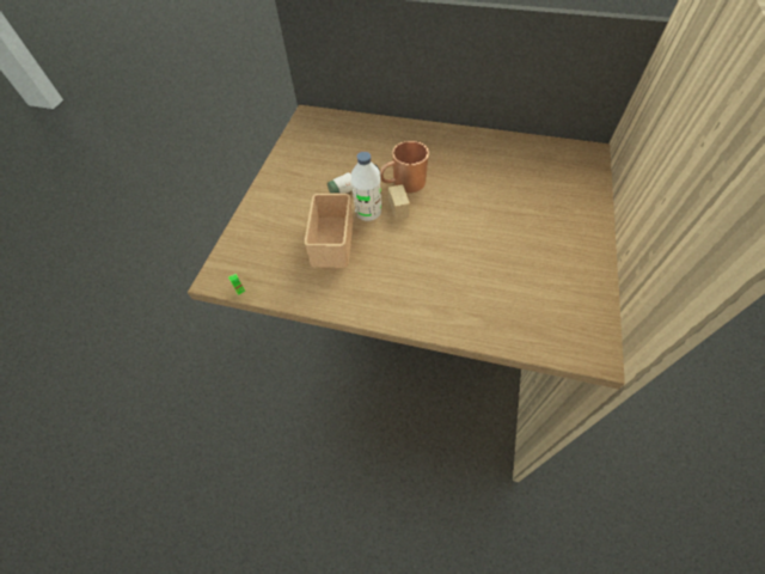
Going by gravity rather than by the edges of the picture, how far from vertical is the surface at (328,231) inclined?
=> 90 degrees.
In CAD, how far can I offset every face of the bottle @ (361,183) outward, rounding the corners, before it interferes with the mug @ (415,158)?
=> 4.2 centimeters.
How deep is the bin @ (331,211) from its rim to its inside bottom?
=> 7.5 centimeters.
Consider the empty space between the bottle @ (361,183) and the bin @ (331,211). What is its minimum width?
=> 1.3 centimeters.
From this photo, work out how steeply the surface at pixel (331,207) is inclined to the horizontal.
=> 90 degrees.
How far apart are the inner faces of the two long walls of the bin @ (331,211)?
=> 8.0 centimeters.
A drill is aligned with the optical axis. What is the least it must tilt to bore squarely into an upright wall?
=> 56 degrees.
